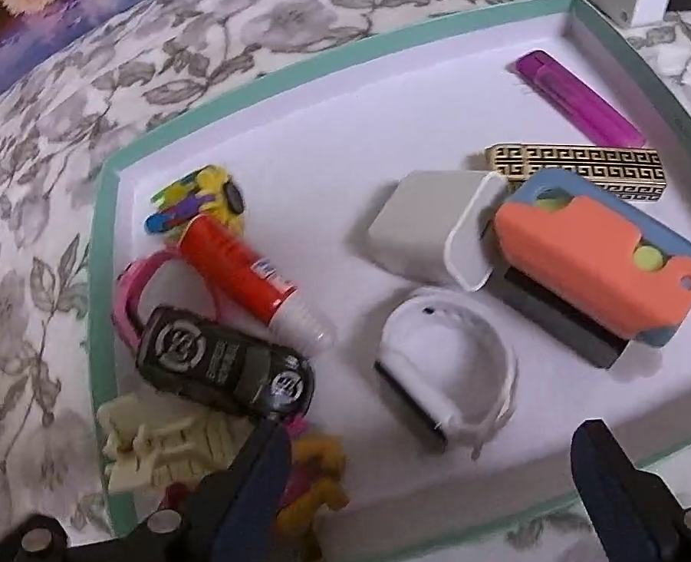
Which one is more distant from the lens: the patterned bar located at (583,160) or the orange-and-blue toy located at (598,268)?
the patterned bar

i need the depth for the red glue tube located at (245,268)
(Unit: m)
0.182 metres

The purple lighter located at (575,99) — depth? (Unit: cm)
20.1 centimetres

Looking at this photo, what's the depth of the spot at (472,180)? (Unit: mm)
161 millimetres

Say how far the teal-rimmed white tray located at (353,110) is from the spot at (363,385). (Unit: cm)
14.7 centimetres

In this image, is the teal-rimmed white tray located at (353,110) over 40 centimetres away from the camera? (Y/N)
N

